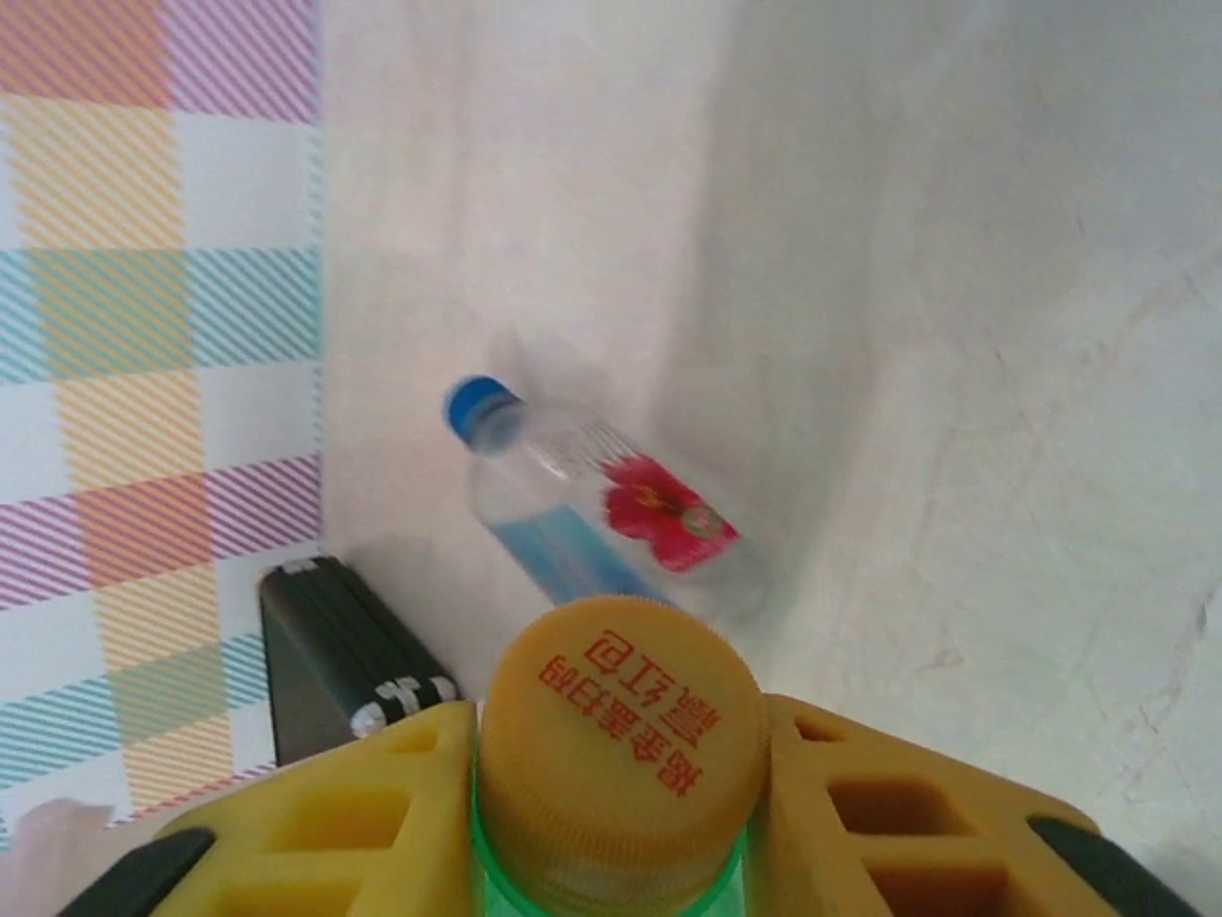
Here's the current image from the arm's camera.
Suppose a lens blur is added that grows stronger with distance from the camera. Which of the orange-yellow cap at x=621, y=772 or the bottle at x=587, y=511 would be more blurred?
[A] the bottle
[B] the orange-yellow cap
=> [A] the bottle
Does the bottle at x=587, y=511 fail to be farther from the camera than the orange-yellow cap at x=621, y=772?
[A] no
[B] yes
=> [A] no
